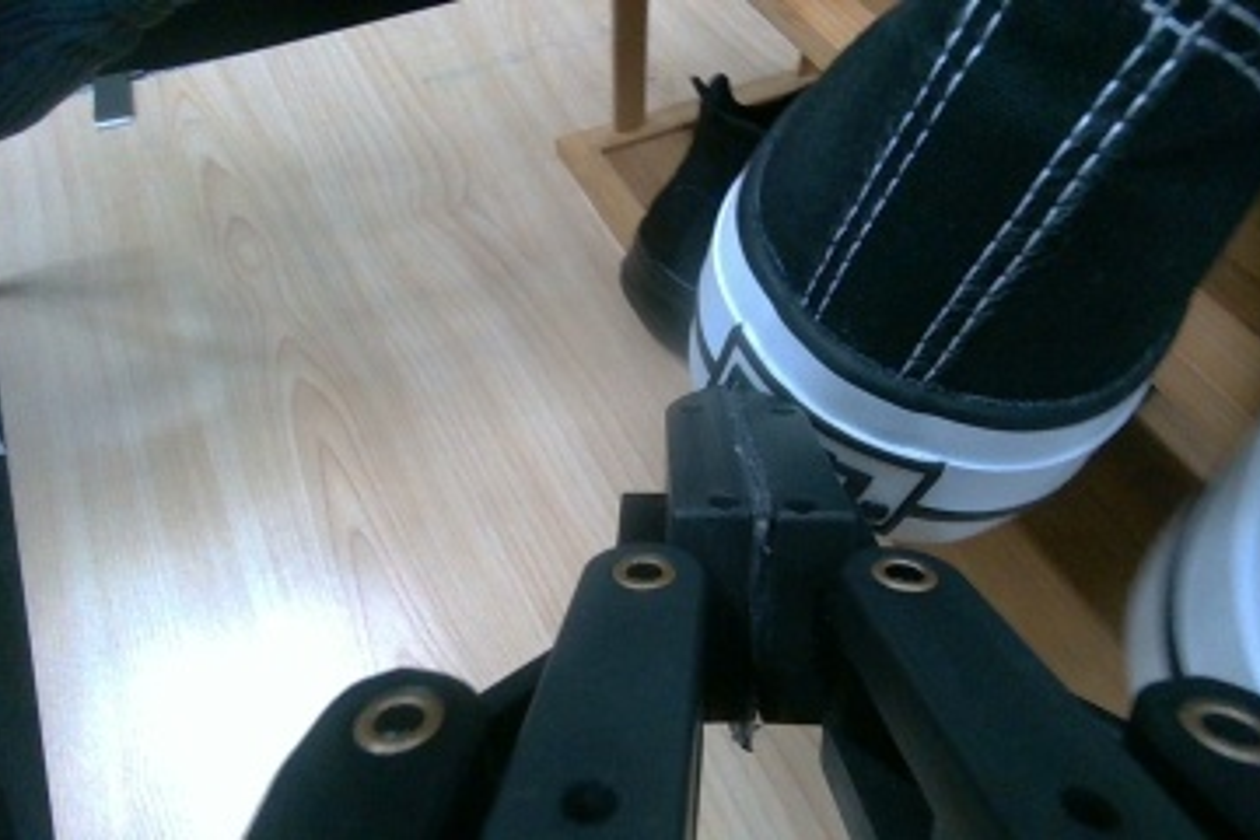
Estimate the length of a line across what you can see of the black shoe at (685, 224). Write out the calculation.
Actual size ≈ 10.9 cm
Opposite edges: (644, 322), (737, 103)
Apparent size = √((737 − 644)² + (322 − 103)²) = 238 px
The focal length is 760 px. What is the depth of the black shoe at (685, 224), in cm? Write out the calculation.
Depth = focal length × actual size / apparent size = 760 × 10.9 / 238 = 34.8 cm
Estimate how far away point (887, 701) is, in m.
0.06
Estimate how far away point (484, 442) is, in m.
0.35
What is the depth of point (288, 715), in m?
0.29
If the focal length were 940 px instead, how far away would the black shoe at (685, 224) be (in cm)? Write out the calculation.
Depth = focal length × actual size / apparent size = 940 × 10.9 / 238 = 43.1 cm
